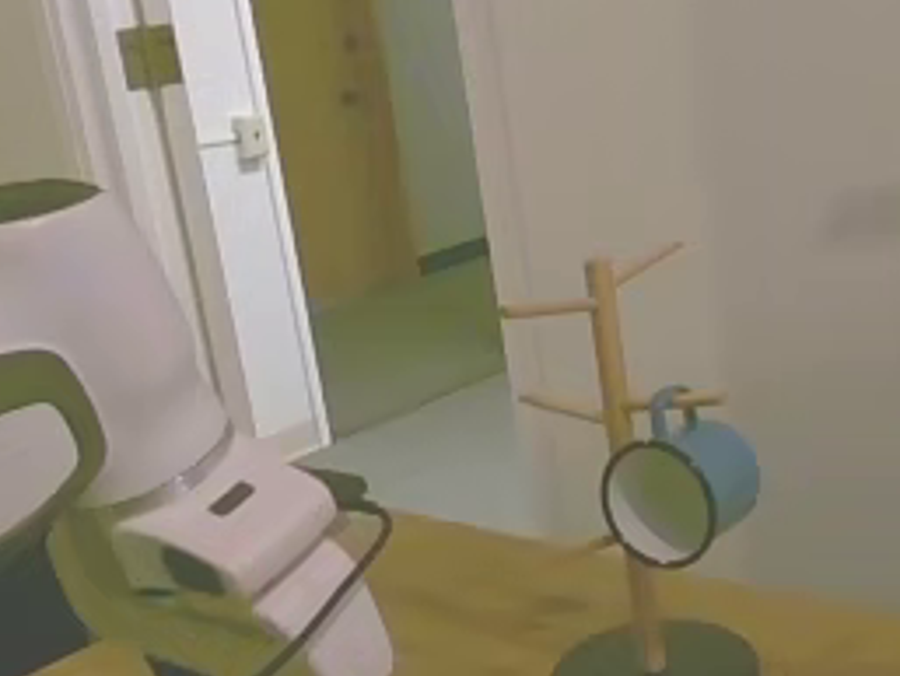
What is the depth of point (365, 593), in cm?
61.7
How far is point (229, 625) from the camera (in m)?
0.64
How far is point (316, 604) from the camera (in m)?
0.60
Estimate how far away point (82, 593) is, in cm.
70.4
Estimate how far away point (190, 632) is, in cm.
65.9
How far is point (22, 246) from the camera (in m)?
0.54
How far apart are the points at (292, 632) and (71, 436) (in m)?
0.13
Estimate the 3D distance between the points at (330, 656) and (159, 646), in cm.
13.4
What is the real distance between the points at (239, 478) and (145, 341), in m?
0.08
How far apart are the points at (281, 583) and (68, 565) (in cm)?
16.3
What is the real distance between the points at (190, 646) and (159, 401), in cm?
14.8
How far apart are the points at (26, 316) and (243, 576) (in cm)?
13.6
